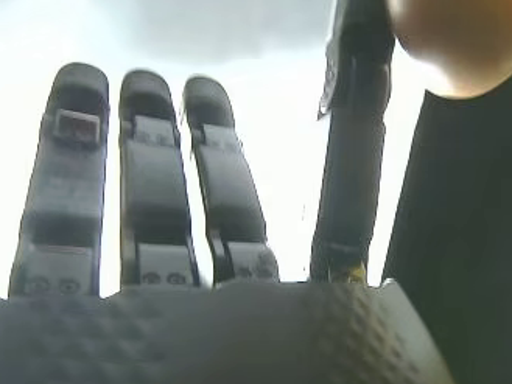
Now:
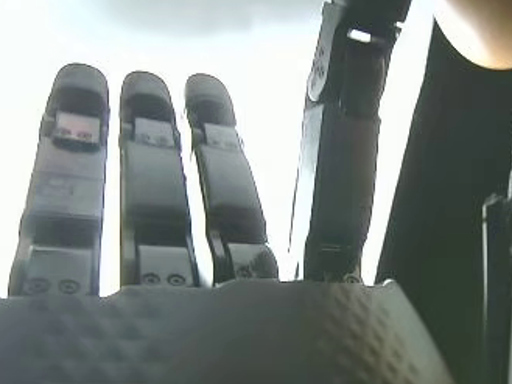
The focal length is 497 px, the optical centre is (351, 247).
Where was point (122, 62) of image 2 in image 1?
hidden
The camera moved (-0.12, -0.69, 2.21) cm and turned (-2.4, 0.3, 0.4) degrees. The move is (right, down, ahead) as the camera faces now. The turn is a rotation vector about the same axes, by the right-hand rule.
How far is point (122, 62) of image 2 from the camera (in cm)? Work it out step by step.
Same point in image 1: hidden, so can't triangulate
Depth by eye ~ 29.8 cm
